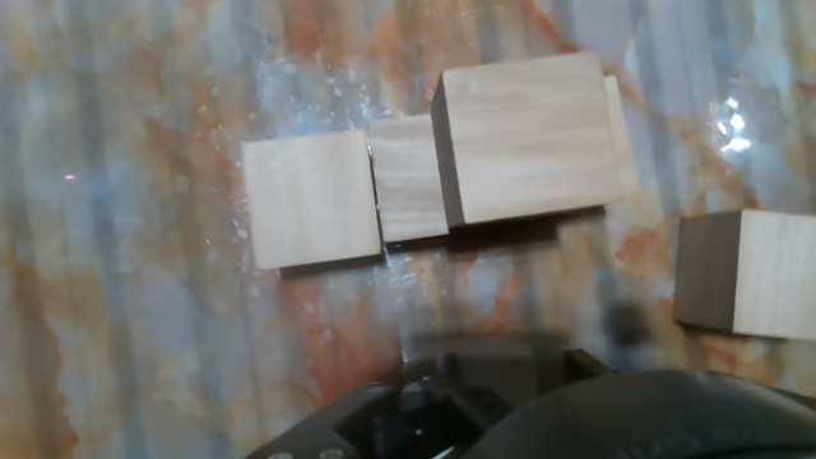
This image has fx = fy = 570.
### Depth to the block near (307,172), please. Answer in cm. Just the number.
26.8

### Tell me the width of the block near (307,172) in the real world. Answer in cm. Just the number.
5.8

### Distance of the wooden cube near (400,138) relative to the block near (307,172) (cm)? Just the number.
4.6

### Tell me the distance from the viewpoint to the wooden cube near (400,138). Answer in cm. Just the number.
27.1

